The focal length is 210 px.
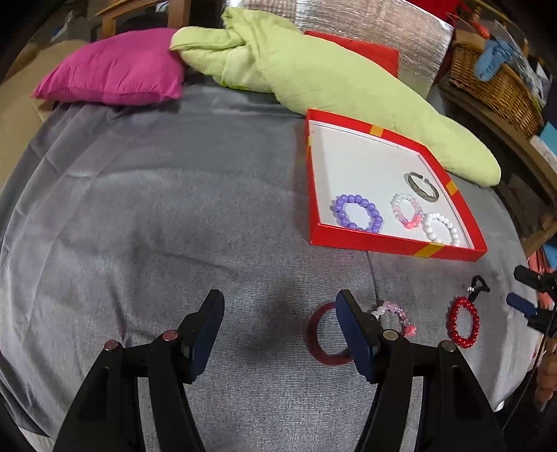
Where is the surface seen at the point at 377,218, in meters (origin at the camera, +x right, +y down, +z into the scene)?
(0.108, -0.022, 0.215)

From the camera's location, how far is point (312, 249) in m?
0.192

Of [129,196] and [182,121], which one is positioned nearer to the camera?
[129,196]

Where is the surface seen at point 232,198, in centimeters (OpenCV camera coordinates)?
(-4.7, -4.2, 21.5)

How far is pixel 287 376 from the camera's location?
0.128 metres

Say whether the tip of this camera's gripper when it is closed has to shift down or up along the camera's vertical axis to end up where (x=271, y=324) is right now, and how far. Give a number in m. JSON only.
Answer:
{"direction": "down", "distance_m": 0.028}

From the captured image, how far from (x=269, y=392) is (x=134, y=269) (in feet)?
0.479

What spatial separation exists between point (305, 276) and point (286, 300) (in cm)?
2.7

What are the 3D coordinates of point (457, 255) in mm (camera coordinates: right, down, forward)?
(224, 20, 197)

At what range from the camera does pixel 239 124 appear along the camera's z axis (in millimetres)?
325

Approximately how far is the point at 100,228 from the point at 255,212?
172mm

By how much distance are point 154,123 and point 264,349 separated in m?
0.420

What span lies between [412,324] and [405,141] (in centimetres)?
35.7

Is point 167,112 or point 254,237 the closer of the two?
point 254,237

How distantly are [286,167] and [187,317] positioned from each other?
221 mm

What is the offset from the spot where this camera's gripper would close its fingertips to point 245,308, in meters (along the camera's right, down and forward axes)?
(-0.024, 0.017, 0.021)

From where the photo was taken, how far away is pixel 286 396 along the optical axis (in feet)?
0.391

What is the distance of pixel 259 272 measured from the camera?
0.171 metres

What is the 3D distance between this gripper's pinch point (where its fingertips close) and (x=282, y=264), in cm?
5.0

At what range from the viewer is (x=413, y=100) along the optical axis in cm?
30.6

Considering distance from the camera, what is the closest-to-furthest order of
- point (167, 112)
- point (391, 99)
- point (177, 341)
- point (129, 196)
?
point (177, 341), point (129, 196), point (391, 99), point (167, 112)

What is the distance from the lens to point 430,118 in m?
0.315

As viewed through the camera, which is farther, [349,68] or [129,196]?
[349,68]

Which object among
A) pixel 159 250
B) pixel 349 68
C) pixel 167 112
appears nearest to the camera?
pixel 159 250

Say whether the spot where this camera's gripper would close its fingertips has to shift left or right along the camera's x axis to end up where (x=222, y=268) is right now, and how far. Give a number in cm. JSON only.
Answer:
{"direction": "left", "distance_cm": 4.4}

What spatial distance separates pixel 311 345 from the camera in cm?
14.2

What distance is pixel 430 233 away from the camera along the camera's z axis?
22.0cm
